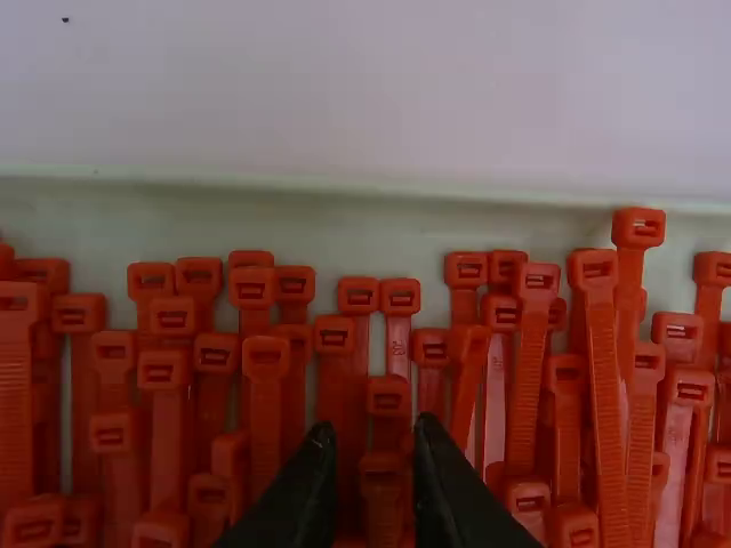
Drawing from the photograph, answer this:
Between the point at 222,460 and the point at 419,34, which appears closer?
the point at 222,460

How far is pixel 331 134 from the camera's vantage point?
109mm

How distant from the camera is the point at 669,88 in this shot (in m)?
0.118

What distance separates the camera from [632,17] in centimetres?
11.8

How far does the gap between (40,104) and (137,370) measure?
0.218 ft

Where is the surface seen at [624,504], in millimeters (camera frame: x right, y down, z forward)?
(54, 49, 96)

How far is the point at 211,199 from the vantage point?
0.334 ft

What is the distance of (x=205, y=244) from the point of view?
3.98 inches

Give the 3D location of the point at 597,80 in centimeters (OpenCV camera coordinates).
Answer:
(5.9, -5.2, 11.6)

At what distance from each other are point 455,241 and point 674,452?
7.0 centimetres

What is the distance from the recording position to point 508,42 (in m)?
0.115

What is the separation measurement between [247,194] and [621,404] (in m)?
0.096

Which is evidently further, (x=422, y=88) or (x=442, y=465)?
(x=422, y=88)

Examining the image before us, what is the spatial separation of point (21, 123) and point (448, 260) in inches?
4.10

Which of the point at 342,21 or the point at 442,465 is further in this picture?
the point at 342,21

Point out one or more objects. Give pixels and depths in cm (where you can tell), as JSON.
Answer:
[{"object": "single tie", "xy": [388, 401]}, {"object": "pale green flat rectangular tray", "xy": [343, 223], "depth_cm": 10.5}]

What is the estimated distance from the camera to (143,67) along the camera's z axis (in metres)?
0.106

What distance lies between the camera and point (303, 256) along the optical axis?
0.103m
